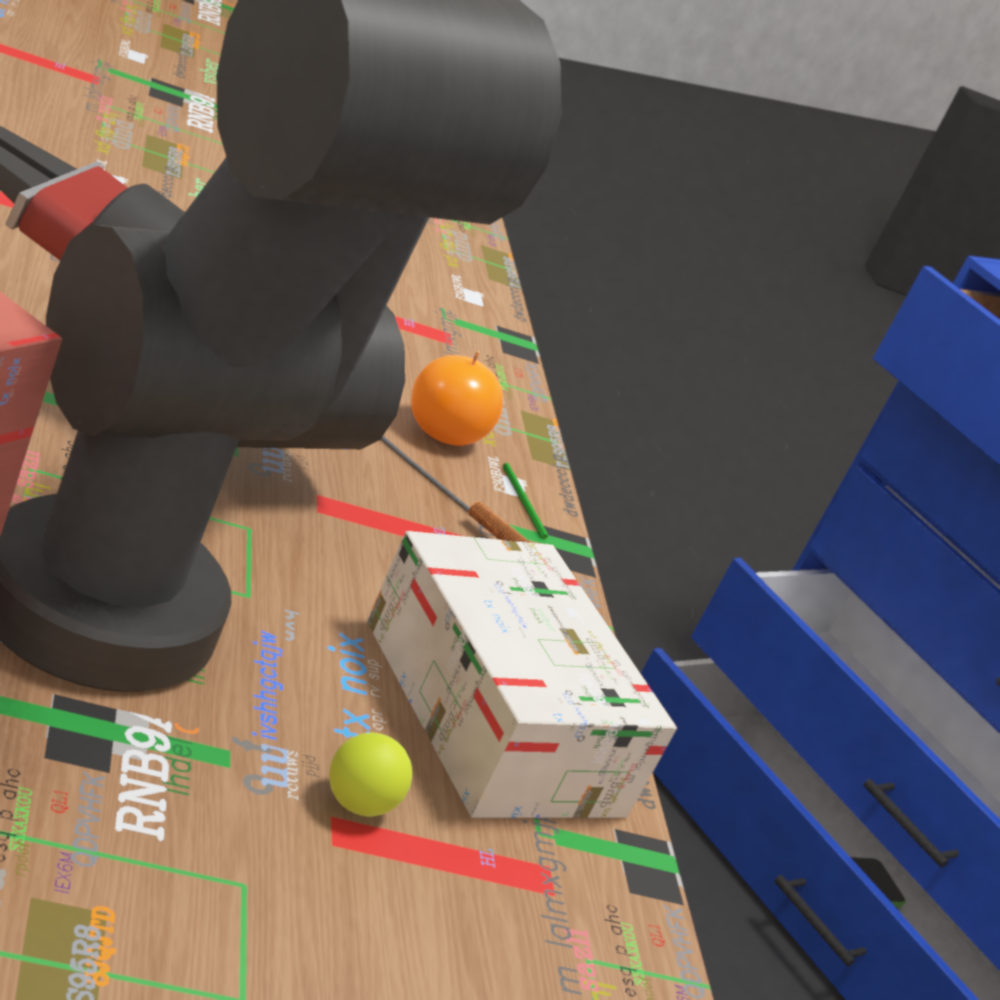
Question: Looking at this photo, what's the depth of the box at (517, 679)?
Answer: Along the camera's viewing axis, the box at (517, 679) is 93.2 cm out.

Question: Tell me how far into the scene point (615, 739) sits, measured from the camera.
Answer: The estimated depth of point (615, 739) from the camera is 93.8 cm.

Question: Point (672, 746): less than 100 cm from camera? (Y/N)
Answer: N

